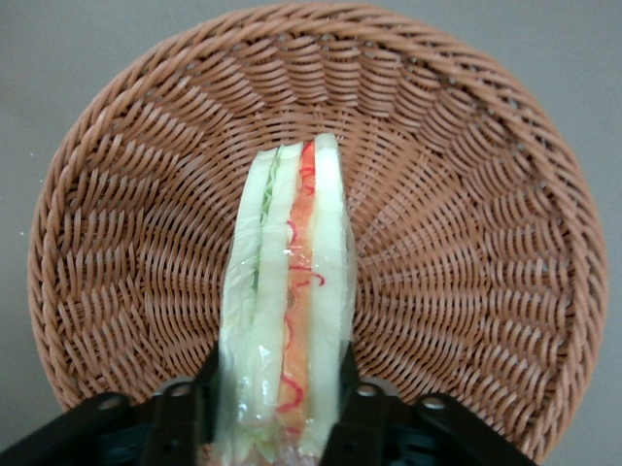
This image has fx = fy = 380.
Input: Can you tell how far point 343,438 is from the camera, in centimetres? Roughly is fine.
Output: Roughly 9 centimetres from the viewpoint.
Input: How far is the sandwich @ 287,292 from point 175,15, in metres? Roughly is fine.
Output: It comes to 0.19 metres.
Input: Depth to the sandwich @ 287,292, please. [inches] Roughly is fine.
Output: Roughly 6 inches.
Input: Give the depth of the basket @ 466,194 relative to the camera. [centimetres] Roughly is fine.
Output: 22 centimetres or so.
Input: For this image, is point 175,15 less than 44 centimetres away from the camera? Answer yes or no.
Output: Yes
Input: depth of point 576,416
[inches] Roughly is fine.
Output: 10 inches, roughly.
